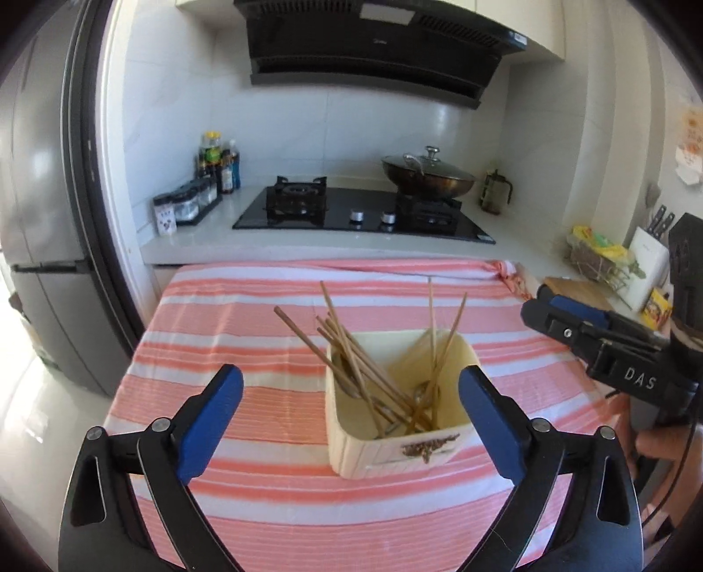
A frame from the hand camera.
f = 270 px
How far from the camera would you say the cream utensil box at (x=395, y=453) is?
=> 8.4 inches
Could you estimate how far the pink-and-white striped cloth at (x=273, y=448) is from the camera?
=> 11.2 inches
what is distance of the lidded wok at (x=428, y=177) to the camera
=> 27.4 inches
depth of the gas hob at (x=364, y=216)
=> 30.6 inches
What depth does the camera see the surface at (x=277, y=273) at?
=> 22.4 inches
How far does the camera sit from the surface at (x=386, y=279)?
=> 23.4 inches
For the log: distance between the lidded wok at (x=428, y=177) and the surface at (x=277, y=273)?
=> 19.3 inches
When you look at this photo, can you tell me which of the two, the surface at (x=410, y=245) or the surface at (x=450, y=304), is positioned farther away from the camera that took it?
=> the surface at (x=410, y=245)
